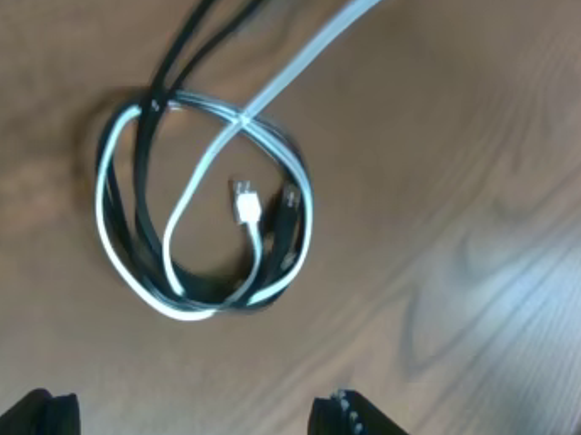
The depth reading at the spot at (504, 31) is 56.6 centimeters.
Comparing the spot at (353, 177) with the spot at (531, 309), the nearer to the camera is the spot at (353, 177).
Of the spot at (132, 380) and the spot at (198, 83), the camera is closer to the spot at (132, 380).
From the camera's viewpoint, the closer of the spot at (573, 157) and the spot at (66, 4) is the spot at (66, 4).
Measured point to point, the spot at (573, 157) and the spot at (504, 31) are 14.0 centimeters apart.
